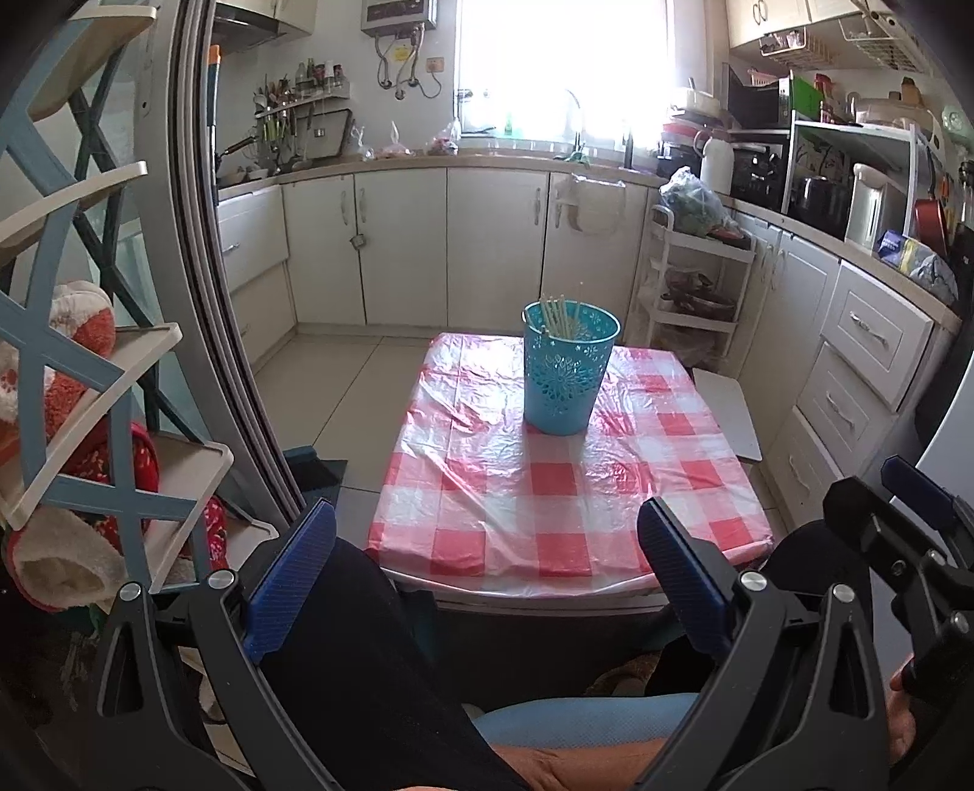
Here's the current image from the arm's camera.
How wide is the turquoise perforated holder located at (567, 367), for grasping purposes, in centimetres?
It measures about 11.1 centimetres.

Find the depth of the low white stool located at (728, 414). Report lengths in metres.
0.825 metres, roughly.

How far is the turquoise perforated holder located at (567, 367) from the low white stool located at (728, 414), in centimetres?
That's roughly 65.8 centimetres.

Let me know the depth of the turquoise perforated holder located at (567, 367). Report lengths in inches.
Somewhere near 17.6 inches.

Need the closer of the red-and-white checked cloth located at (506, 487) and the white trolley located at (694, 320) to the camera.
It's the red-and-white checked cloth.

